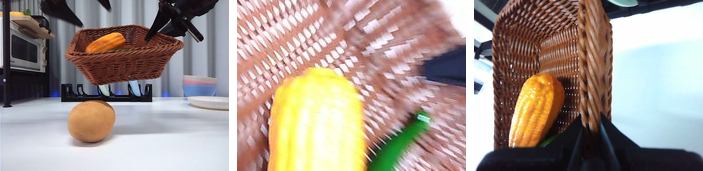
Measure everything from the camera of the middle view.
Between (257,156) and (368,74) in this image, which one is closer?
(257,156)

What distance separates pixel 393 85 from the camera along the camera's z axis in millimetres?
274

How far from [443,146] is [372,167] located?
0.07 metres

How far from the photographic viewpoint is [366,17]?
10.52 inches

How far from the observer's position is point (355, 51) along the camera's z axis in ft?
0.90

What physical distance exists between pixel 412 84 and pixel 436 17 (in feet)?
0.15

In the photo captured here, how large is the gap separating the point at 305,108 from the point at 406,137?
77 mm

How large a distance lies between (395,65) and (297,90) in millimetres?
81

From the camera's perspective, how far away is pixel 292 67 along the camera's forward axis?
0.811 feet

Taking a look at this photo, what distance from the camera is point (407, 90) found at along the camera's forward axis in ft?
0.90

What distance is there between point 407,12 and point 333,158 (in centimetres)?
11.1

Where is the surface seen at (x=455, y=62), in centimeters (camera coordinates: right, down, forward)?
(6.0, -1.3, 22.9)

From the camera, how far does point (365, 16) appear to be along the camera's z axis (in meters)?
0.27

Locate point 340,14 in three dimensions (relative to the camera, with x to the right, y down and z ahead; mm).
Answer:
(-8, -49, 272)

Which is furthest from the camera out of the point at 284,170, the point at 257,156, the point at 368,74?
the point at 368,74

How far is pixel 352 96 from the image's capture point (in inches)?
9.05

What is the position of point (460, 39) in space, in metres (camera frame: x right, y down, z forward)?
(0.068, -0.028, 0.250)

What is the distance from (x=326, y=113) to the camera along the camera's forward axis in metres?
0.22

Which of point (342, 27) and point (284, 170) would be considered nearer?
point (284, 170)

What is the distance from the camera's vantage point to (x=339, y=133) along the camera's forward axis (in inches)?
8.46

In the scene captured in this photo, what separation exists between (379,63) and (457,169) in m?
0.10

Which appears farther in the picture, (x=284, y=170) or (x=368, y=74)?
(x=368, y=74)

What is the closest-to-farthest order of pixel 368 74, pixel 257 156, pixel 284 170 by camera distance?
pixel 284 170 → pixel 257 156 → pixel 368 74
